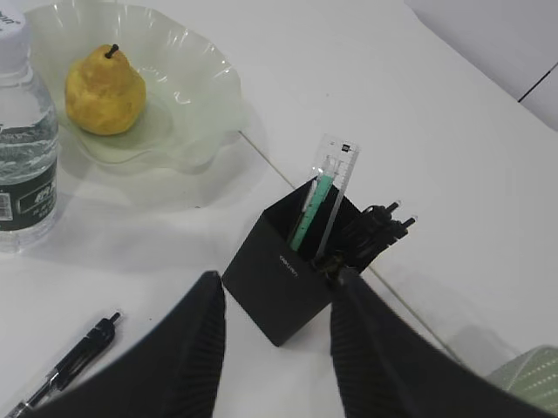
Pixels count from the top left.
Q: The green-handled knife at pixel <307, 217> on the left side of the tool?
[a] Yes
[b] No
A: b
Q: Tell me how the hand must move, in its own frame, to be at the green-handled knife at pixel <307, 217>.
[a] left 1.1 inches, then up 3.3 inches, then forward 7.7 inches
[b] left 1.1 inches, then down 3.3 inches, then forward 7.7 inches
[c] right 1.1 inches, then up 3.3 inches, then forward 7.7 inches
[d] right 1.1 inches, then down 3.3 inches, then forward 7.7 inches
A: d
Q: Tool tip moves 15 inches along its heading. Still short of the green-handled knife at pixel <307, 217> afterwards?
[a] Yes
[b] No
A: b
